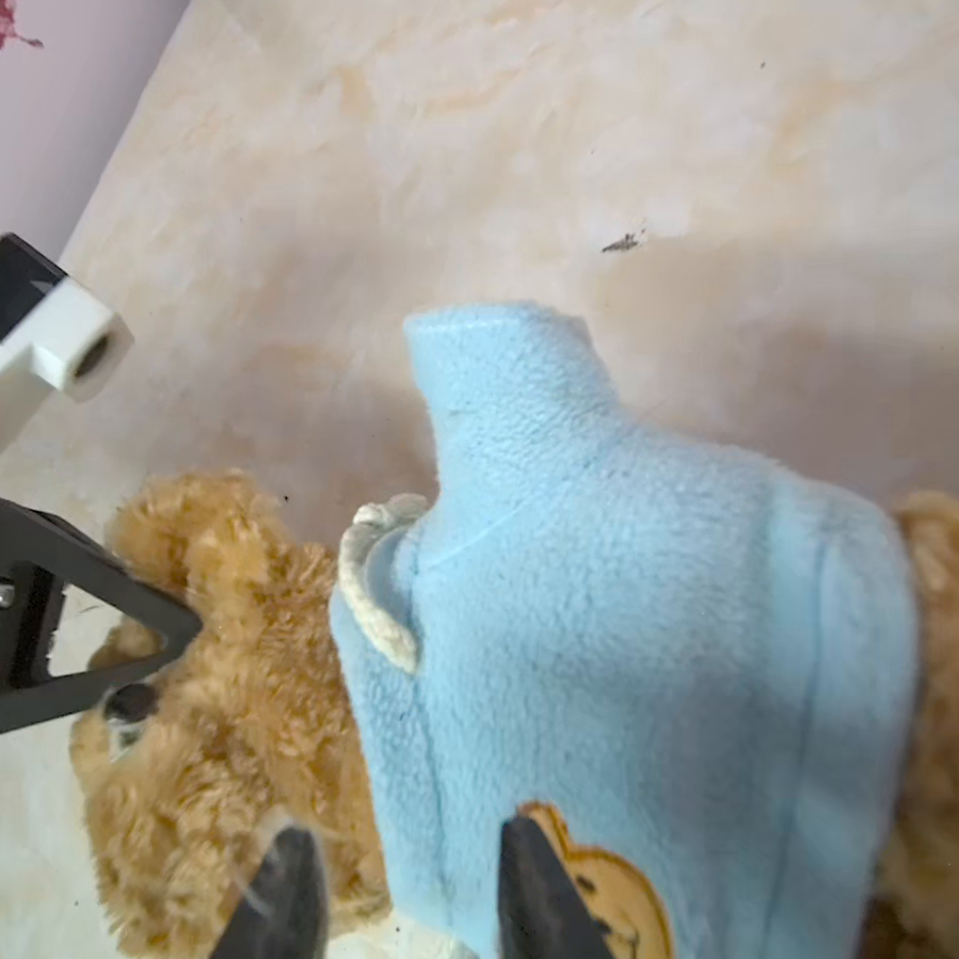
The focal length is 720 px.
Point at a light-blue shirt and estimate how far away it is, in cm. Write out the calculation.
Location: (649, 604)
Opposite edges: (345, 668), (891, 813)
Size in pixels = sqrt((891 - 345)^2 + (813 - 668)^2) = 565 px
Physical size: about 9.3 cm
Distance from the camera = focal length * physical size / size in pixels = 720 * 9.3 / 565 = 11.9 cm
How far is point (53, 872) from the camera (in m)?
0.340
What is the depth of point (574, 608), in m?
0.123
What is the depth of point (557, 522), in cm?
13.0
